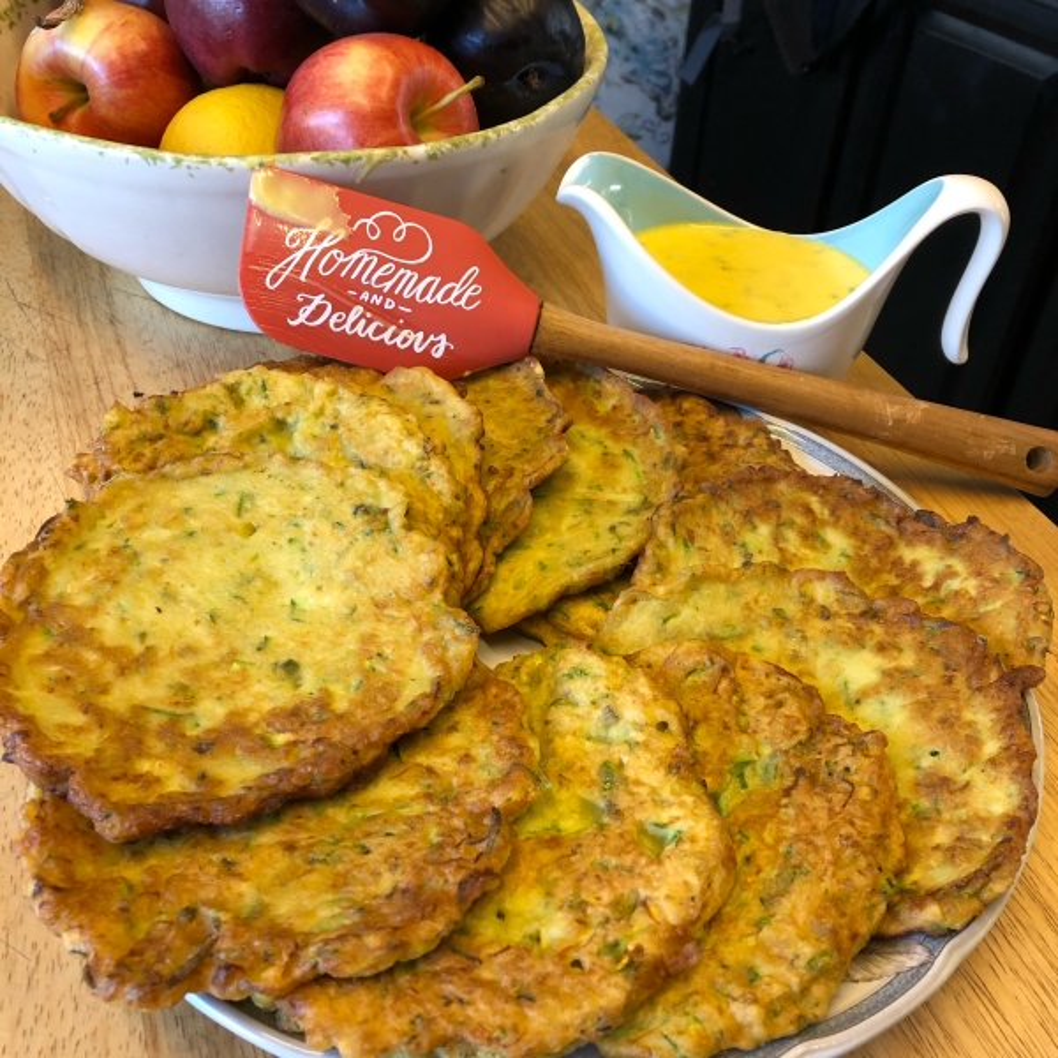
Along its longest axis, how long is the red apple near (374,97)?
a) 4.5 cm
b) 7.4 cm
b)
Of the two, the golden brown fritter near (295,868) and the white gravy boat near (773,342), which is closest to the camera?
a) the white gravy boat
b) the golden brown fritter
b)
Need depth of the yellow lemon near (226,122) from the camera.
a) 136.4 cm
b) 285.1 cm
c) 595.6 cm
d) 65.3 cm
d)
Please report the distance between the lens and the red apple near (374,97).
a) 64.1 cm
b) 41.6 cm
a)
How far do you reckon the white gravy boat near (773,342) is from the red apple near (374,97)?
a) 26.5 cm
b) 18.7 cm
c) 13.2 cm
b)
